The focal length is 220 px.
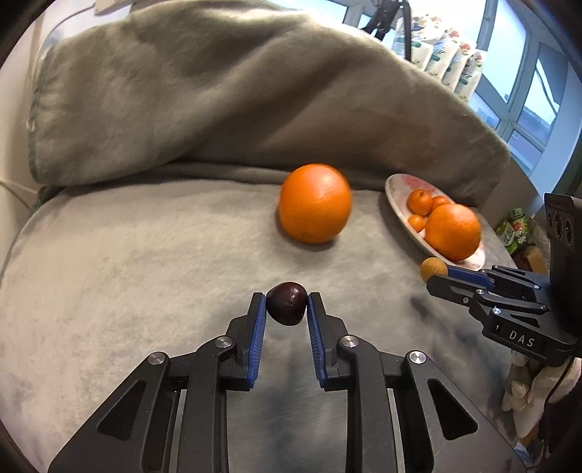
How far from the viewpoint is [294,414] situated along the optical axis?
0.103m

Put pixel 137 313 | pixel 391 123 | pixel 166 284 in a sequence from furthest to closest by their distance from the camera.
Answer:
pixel 391 123 > pixel 166 284 > pixel 137 313

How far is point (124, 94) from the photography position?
131mm

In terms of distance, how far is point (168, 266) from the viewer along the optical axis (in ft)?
0.493

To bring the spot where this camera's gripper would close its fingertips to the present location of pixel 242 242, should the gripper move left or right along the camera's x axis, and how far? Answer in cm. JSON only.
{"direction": "left", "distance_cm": 3.6}

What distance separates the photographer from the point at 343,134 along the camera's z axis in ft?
0.724

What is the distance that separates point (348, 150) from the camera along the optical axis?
0.790 feet

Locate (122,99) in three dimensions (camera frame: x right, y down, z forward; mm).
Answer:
(-153, -133, 133)

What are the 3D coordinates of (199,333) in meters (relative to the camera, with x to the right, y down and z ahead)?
(-0.055, 0.058, 0.125)

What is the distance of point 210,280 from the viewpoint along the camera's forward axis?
0.499ft

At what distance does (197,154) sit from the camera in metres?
0.214

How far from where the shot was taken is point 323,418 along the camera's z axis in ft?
0.337

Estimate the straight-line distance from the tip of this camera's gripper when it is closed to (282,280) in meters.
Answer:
0.037

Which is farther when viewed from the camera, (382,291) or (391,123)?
(391,123)

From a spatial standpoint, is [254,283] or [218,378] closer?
[218,378]

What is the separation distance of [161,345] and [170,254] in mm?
72

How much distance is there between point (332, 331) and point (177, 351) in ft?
0.309

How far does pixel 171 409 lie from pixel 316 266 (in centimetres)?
15.0

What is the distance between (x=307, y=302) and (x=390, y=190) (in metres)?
0.204

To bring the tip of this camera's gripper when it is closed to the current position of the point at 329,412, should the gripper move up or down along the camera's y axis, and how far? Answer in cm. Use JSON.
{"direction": "down", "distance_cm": 7.1}

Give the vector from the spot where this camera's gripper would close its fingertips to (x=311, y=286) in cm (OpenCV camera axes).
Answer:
(2.0, 0.0, 3.9)

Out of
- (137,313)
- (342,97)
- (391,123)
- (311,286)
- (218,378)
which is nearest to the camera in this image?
(218,378)

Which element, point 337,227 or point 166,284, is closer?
point 166,284

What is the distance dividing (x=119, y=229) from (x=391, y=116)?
0.997 ft

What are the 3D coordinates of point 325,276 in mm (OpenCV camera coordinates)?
(32, 28, 178)

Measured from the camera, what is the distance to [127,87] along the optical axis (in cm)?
12.9

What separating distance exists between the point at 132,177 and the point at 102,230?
0.083m
